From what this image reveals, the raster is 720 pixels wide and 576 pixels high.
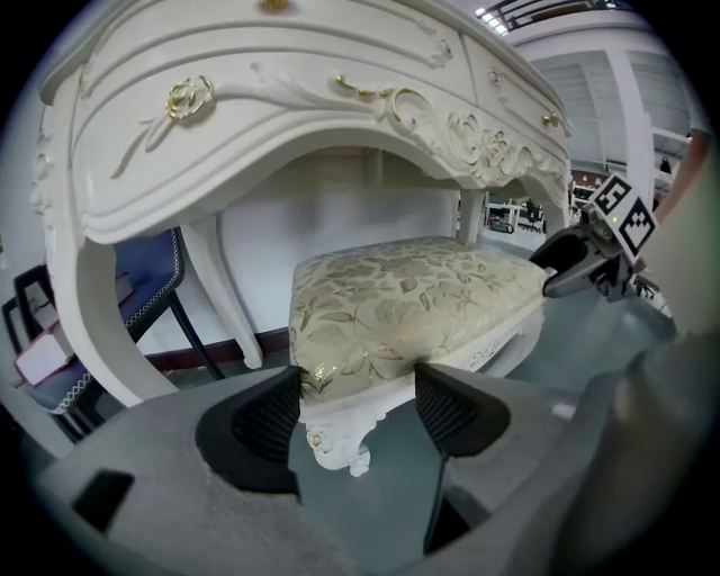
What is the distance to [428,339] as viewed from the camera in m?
0.093

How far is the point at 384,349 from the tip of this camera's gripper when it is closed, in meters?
0.028

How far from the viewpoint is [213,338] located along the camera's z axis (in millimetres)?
502

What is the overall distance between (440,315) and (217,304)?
542 millimetres

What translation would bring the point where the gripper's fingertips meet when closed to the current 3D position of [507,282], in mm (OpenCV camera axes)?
(117, -54, 8)

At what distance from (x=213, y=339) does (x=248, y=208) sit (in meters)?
0.494

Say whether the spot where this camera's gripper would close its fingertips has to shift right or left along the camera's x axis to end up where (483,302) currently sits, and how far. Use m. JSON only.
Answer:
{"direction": "right", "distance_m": 0.080}

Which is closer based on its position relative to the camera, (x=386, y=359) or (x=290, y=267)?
(x=386, y=359)

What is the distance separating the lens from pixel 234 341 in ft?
1.746

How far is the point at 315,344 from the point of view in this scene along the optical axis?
93 millimetres

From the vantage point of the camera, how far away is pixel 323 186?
443 millimetres

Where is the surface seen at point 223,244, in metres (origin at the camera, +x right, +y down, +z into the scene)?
(-0.400, -0.114, 0.410)

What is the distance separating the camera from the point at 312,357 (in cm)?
8.8

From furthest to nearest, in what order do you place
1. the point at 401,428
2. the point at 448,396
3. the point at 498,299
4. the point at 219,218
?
the point at 401,428 > the point at 219,218 > the point at 498,299 > the point at 448,396

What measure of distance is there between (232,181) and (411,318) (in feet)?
0.429

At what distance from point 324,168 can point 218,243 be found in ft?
1.227

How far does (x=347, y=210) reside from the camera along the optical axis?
50.0 cm

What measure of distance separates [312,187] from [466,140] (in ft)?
1.380

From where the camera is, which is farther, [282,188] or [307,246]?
[307,246]

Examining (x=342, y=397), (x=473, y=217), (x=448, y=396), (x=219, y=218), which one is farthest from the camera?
(x=473, y=217)

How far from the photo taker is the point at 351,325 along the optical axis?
3.93 inches

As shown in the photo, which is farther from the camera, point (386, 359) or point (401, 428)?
point (401, 428)

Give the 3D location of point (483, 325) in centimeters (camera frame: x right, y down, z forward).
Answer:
(8.5, 2.9, 10.1)

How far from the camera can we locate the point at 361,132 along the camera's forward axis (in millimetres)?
94

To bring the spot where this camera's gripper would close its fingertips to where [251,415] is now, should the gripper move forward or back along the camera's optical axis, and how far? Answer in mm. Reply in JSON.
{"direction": "back", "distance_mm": 64}

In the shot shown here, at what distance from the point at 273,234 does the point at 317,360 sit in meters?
0.474

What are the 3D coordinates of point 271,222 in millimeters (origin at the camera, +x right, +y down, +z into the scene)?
(-255, -176, 439)
